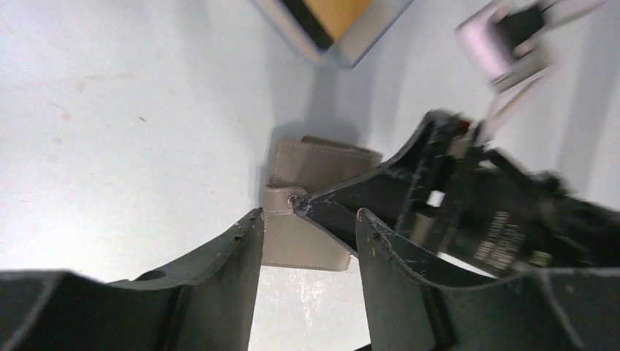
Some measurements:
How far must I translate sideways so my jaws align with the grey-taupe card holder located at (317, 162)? Right: 6 mm.
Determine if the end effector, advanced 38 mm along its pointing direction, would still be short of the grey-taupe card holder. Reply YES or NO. YES.
